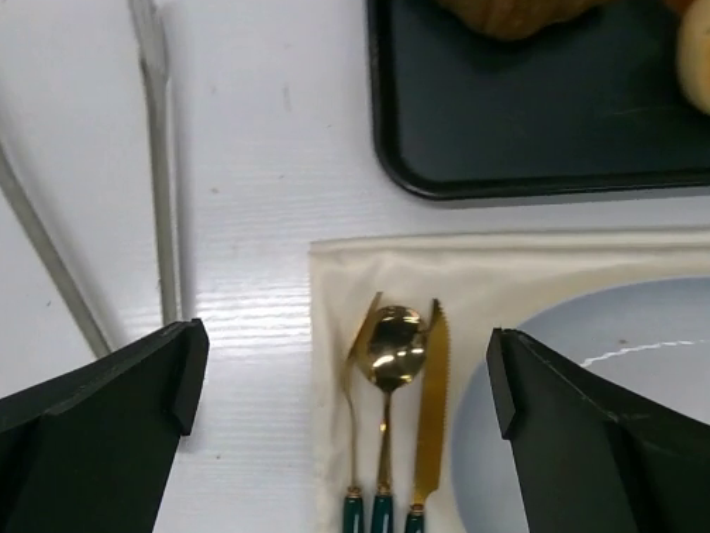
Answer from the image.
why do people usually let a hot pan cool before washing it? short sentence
Sudden cold water can warp the pan, and a hot pan can burn you.
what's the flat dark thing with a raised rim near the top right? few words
a black tray
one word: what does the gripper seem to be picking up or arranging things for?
Dining
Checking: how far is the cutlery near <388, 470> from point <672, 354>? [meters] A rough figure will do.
Approximately 0.17 metres
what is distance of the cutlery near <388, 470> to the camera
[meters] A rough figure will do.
Approximately 0.30 metres
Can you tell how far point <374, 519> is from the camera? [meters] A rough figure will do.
Approximately 0.29 metres
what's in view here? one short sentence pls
A gold fork, spoon and knife on a cream cloth, a pale plate, a black tray holding some food-like items, and two long metal utensils on a white surface.
